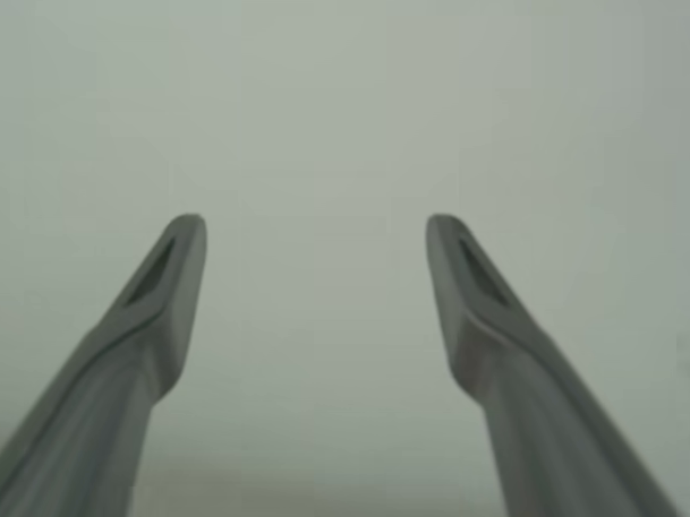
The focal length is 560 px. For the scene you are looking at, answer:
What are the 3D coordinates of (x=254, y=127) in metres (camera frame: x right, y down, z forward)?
(-0.095, -0.137, 0.562)

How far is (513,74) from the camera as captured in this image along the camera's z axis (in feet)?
1.742

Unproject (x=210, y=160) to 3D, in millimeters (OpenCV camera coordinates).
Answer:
(-143, -105, 573)

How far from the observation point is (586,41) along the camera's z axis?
51.8 centimetres

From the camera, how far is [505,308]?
0.085 m

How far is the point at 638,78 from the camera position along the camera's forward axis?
0.523m

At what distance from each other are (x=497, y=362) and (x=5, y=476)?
63 millimetres

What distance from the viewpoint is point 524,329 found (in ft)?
0.267

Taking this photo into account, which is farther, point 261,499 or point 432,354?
point 432,354

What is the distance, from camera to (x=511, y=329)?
8.1 cm

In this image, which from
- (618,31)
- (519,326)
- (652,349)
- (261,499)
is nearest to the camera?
(519,326)

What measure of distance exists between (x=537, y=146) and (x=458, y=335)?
0.502 m

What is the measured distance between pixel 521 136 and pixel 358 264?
0.208 m

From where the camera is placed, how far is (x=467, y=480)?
636 millimetres

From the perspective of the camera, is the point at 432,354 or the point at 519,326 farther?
the point at 432,354

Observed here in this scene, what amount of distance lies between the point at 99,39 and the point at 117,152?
0.122m

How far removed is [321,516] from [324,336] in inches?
8.16

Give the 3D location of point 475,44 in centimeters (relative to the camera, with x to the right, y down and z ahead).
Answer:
(12.7, -20.9, 52.7)

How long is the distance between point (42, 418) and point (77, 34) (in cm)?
60.3

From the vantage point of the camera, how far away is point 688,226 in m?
0.552

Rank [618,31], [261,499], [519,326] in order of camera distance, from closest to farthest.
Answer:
[519,326], [261,499], [618,31]

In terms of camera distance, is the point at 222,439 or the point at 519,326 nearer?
the point at 519,326

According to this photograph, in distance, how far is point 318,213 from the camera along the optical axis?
0.578m
